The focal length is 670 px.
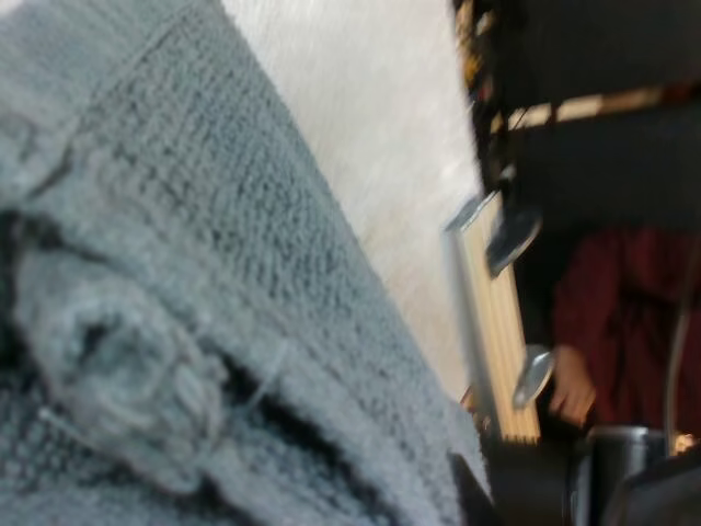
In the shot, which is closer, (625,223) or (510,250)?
(510,250)

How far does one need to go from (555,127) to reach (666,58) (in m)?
0.20

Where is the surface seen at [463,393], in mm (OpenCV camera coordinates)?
(76, 91, 507)

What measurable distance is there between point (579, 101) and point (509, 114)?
4.75 inches

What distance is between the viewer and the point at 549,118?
3.776 feet

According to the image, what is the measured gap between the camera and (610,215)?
110.8 centimetres

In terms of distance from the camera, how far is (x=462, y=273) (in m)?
0.50

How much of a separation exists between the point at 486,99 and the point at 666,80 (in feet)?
0.90

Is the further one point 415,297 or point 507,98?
point 507,98

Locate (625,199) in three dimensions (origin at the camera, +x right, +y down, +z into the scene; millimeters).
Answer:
(426, -122, 1094)

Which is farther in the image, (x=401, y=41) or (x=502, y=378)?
(x=502, y=378)

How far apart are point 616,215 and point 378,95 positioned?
0.82 metres

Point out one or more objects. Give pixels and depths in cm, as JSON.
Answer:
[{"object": "rail", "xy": [493, 318], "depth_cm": 51.7}]

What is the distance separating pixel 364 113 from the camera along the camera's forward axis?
1.231ft

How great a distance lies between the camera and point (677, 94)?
1.03 meters

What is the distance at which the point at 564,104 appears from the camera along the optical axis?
3.728 ft

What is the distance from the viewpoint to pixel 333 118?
34.8cm

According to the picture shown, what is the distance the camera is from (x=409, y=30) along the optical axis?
16.75 inches
